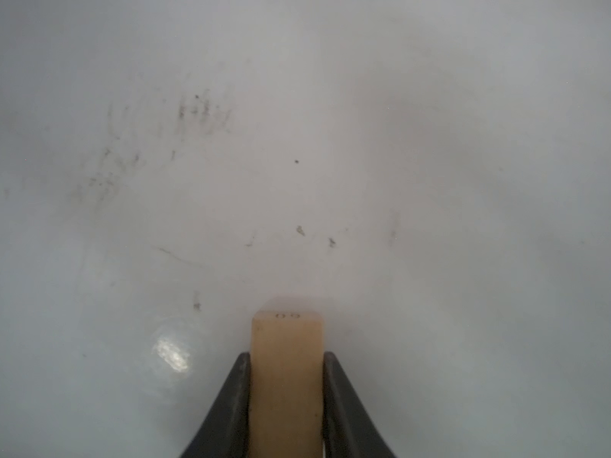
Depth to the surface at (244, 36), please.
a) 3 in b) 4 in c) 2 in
b
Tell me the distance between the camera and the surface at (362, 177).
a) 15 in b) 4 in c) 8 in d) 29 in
b
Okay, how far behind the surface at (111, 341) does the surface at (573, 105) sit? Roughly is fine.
1 in
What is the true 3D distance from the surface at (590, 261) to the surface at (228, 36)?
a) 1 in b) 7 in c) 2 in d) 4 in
b
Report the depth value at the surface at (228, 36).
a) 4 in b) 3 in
a
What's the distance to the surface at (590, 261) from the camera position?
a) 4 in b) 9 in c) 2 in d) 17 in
a
